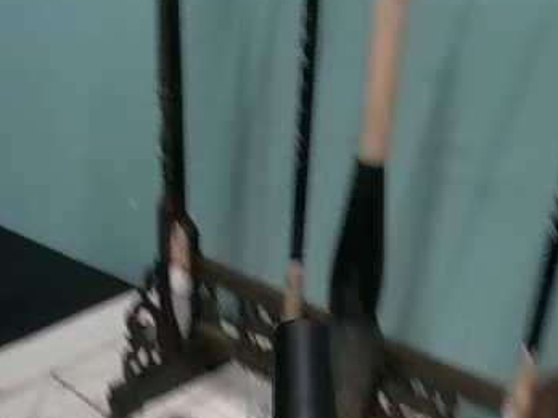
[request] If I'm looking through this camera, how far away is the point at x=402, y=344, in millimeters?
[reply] Approximately 296 millimeters.
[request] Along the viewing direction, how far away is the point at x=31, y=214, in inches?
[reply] I'd say 26 inches.
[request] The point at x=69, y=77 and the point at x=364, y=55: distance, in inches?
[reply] roughly 12 inches
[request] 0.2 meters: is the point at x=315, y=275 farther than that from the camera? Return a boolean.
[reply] true
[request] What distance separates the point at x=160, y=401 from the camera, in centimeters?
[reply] Close to 42 centimeters.
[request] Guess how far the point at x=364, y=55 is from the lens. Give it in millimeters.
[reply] About 399 millimeters.
